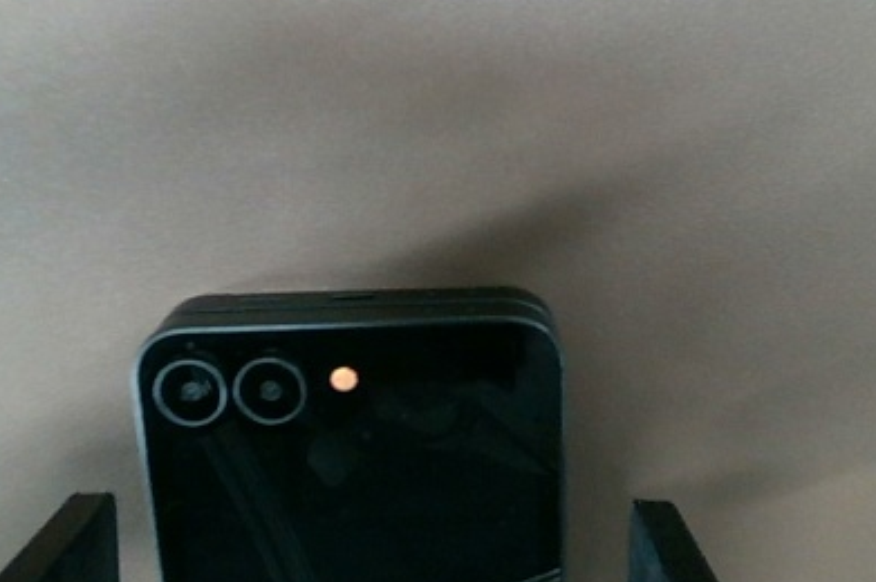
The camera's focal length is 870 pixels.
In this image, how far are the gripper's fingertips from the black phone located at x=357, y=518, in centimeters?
The gap between the jaw tips and the black phone located at x=357, y=518 is about 1.8 cm.
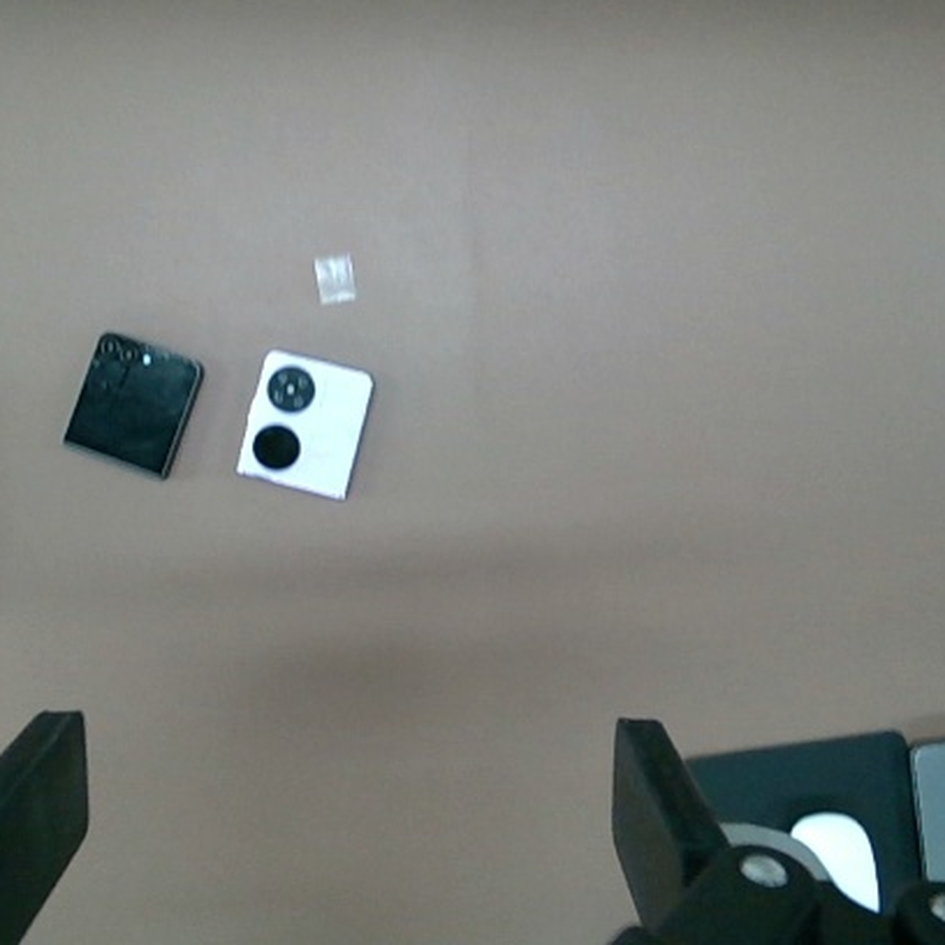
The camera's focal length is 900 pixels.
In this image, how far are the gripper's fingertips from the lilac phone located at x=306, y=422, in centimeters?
The gap between the jaw tips and the lilac phone located at x=306, y=422 is about 44.0 cm.
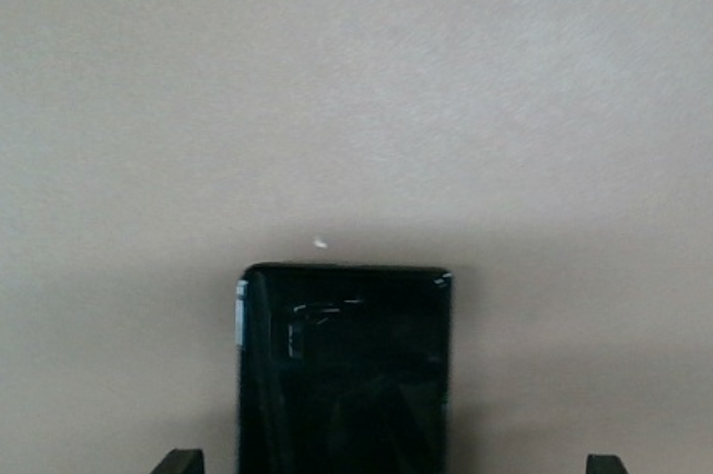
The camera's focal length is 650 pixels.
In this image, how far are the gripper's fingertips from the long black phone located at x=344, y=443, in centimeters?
The gap between the jaw tips and the long black phone located at x=344, y=443 is about 5.6 cm.
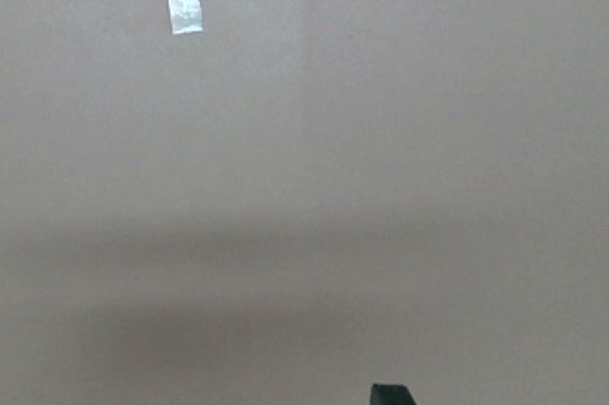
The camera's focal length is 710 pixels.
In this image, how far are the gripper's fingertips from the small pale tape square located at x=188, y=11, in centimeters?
The gap between the jaw tips and the small pale tape square located at x=188, y=11 is about 42.3 cm.
